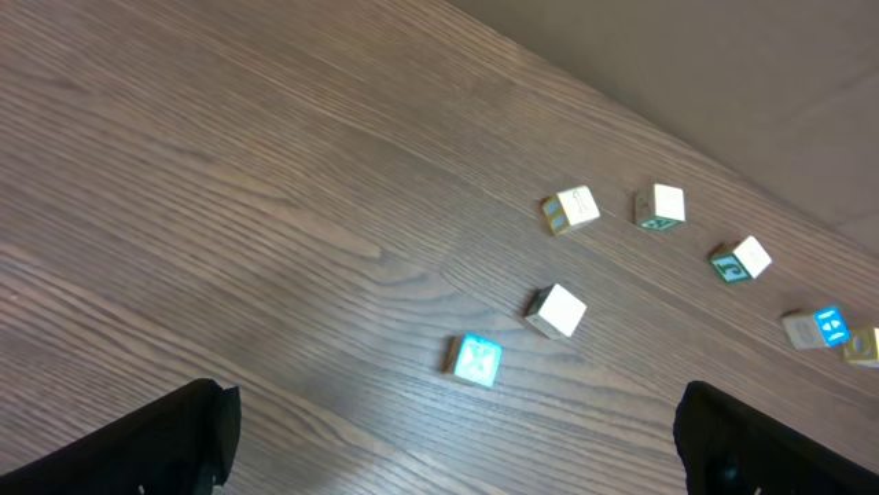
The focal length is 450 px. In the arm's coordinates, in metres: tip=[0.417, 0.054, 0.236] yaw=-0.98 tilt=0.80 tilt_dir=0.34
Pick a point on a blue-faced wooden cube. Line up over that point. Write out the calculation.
Blue-faced wooden cube: at (474, 356)
Where the gripper would land: (354, 394)
Gap right in the image ~ 0.081 m
Gap up in the image ~ 0.027 m
Image right, in the arm's axes = (cos(yaw), sin(yaw)) = (cos(-0.98), sin(-0.98)) = (0.557, -0.830)
Image up, in the arm's axes = (-sin(yaw), cos(yaw)) = (0.830, 0.557)
Move = gap right * image right + gap up * image up = 0.081 * (0.557, -0.830) + 0.027 * (0.830, 0.557) = (0.068, -0.052) m
Target = tip + move = (0.417, 0.054) + (0.068, -0.052) = (0.485, 0.002) m
Distance to move = sqrt(0.068**2 + (-0.052)**2) = 0.086 m
Already lined up (within 0.02 m)? 0.086 >= 0.02, so no
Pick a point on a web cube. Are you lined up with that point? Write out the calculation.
Web cube: at (739, 260)
Where the gripper would land: (354, 394)
Gap right in the image ~ 0.331 m
Gap up in the image ~ 0.119 m
Image right, in the arm's axes = (cos(yaw), sin(yaw)) = (cos(-0.98), sin(-0.98)) = (0.557, -0.830)
Image up, in the arm's axes = (-sin(yaw), cos(yaw)) = (0.830, 0.557)
Move = gap right * image right + gap up * image up = 0.331 * (0.557, -0.830) + 0.119 * (0.830, 0.557) = (0.283, -0.208) m
Target = tip + move = (0.417, 0.054) + (0.283, -0.208) = (0.700, -0.154) m
Distance to move = sqrt(0.283**2 + (-0.208)**2) = 0.351 m
Lined up (within 0.02 m)? 0.351 >= 0.02, so no
